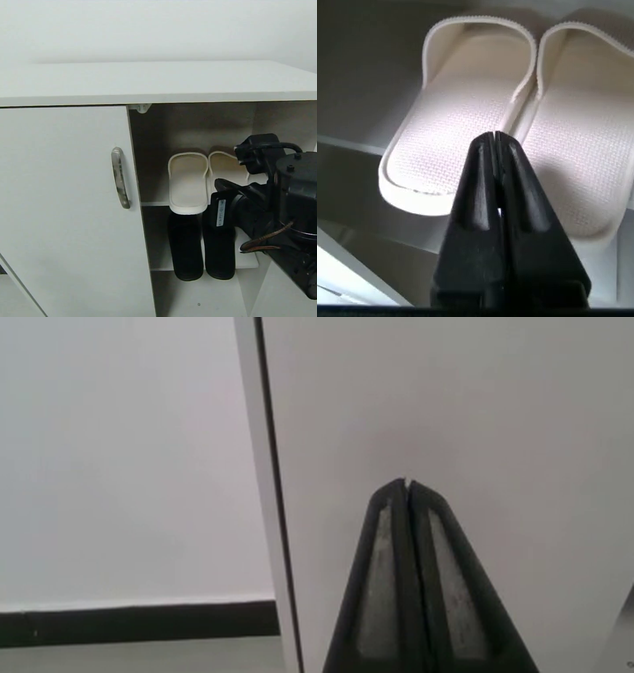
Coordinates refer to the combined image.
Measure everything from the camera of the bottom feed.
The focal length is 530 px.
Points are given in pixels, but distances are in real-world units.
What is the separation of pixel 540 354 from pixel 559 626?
22.4cm

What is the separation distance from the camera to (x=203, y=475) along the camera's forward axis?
2.071 ft

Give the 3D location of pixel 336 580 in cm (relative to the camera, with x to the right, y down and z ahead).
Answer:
(1.3, 5.4, 33.1)

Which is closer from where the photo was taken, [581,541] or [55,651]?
[581,541]

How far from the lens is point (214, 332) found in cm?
53.2

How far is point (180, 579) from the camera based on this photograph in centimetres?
73.2

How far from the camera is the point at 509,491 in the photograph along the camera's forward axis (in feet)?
0.976

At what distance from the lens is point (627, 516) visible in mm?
313

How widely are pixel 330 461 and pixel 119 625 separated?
0.604 m

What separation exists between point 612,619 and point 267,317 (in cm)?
32.6

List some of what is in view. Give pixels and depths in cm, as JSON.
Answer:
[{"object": "closed door", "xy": [496, 356], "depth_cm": 24.9}]

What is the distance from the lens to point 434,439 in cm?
27.5

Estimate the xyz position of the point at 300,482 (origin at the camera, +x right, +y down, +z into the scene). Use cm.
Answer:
(-0.8, -0.6, 28.7)

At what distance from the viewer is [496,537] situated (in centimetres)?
31.8

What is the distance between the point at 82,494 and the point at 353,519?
0.456 m

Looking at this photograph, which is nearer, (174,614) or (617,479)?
(617,479)

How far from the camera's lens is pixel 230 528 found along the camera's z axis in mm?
679
